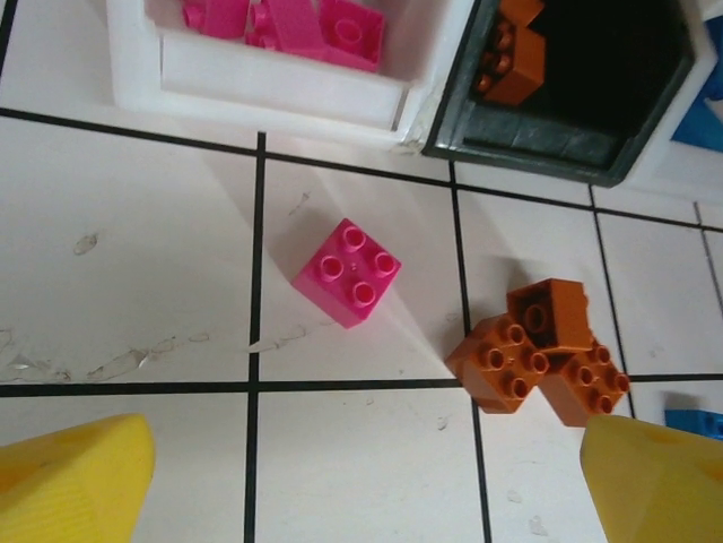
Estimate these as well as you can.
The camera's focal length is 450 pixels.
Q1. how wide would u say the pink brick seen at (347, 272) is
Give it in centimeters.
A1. 3.1cm

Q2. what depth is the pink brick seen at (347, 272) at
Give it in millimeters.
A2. 176mm

